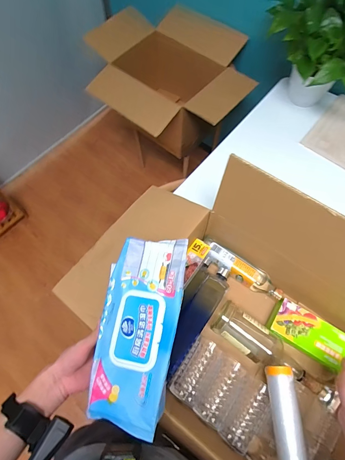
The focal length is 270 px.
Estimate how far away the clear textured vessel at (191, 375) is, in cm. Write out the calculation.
Opposite edges: (210, 341), (178, 399)
Actual size: about 15.5 cm
Size in pixels = sqrt((210 - 178)^2 + (399 - 341)^2) = 66 px
Depth = focal length * actual size / size in pixels = 270 * 15.5 / 66 = 63.4 cm
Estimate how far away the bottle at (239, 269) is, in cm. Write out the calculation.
Opposite edges: (209, 252), (282, 297)
Actual size: about 22.9 cm
Size in pixels = sqrt((282 - 209)^2 + (297 - 252)^2) = 86 px
Depth = focal length * actual size / size in pixels = 270 * 22.9 / 86 = 71.9 cm
